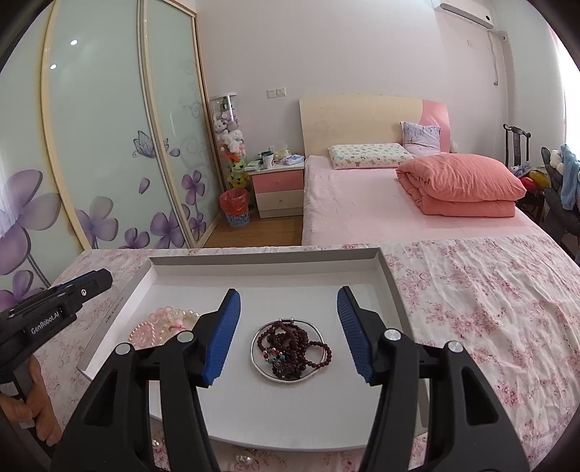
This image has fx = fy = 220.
Question: At what distance from the camera does point (147, 243) appear in inches? Roughly is fine. Spell it out.
Answer: Forty-six inches

Question: Can you tell how far point (296, 85) is from the camera in inches? Roughly is fine. Spell it out.
Answer: Sixty-eight inches

Question: Estimate the camera's range to point (334, 196). (in inches) Roughly is fine. Spell it out.
Answer: Forty-eight inches

Question: What depth does the camera see point (129, 122) at in inches? Roughly is fine. Spell it out.
Answer: Thirty-seven inches

Question: Looking at this photo, what's the depth of point (254, 410) in inches? Roughly is fine. Spell it out.
Answer: Six inches

Question: How far does the camera sit from point (222, 258) in inches? Roughly is fine. Spell it out.
Answer: Eleven inches

Question: What's the depth of point (284, 126) in this frame in inches? Roughly is fine. Spell it out.
Answer: Seventy-six inches

Question: Estimate, in the real 3D scene, the distance from point (222, 258) to point (129, 122). (in inches) Roughly is fine. Spell it out.
Answer: Fifty-one inches

